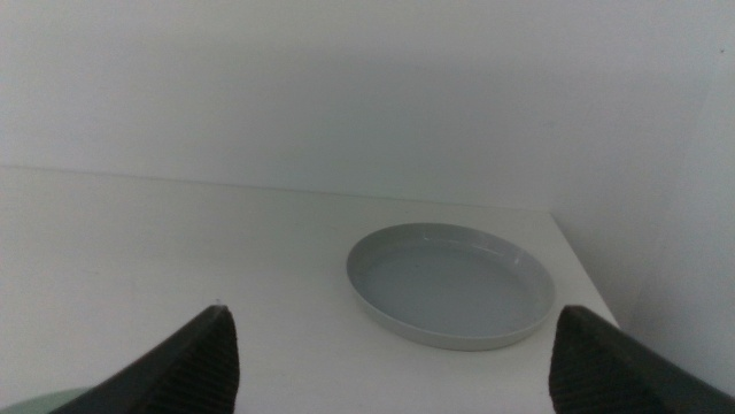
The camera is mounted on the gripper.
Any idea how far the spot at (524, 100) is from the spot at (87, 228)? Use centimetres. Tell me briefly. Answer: distance from the spot at (524, 100) to the spot at (87, 228) is roughly 48.4 centimetres
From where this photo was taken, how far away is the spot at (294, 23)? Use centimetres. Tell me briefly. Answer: Relative to the camera, the spot at (294, 23) sits at a depth of 57.2 centimetres.
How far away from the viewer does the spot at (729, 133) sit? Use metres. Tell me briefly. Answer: From the viewpoint of this photo, the spot at (729, 133) is 0.548 metres away.
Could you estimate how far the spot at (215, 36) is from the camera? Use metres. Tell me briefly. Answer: From the viewpoint of this photo, the spot at (215, 36) is 0.578 metres away.
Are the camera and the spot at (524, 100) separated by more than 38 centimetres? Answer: Yes
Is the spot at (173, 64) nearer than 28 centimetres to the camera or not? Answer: No
